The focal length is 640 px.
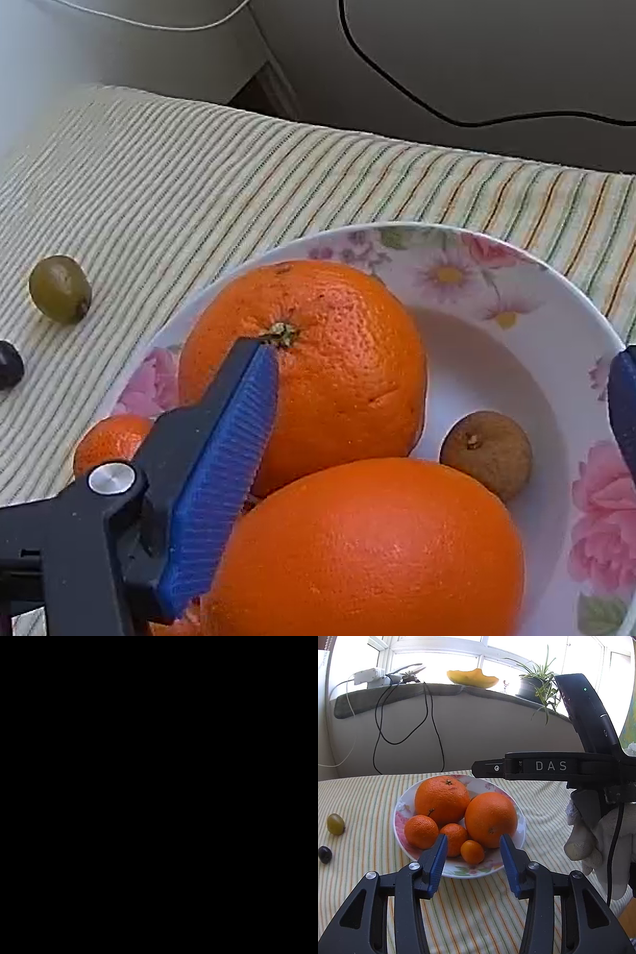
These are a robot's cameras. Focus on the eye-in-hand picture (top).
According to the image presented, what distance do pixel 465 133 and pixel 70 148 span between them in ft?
1.080

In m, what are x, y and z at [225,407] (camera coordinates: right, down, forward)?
(-0.014, 0.014, 0.098)

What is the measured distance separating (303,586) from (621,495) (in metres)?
0.078

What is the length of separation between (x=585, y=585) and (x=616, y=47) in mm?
368

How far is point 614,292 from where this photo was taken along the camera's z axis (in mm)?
200

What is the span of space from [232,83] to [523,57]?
0.312m

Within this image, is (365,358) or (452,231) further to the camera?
(452,231)

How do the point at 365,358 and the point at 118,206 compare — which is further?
the point at 118,206

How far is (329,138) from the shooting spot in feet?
1.008

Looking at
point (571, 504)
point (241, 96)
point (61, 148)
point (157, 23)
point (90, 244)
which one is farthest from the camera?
point (241, 96)

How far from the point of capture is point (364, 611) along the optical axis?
0.113 metres

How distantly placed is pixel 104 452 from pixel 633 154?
16.91 inches

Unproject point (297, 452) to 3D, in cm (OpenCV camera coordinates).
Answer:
(-0.6, 3.4, 16.1)

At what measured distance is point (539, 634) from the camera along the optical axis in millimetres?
137

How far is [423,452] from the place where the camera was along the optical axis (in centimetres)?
19.2

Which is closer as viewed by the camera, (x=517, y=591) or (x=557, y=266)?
(x=517, y=591)

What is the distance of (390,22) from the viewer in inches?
18.78

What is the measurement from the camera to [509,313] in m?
0.186

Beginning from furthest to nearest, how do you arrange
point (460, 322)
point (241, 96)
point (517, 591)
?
point (241, 96) → point (460, 322) → point (517, 591)

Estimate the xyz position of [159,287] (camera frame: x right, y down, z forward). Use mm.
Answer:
(-74, -12, 295)

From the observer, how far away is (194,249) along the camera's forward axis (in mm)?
299

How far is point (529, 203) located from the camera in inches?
9.24

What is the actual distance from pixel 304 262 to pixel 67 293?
172 millimetres
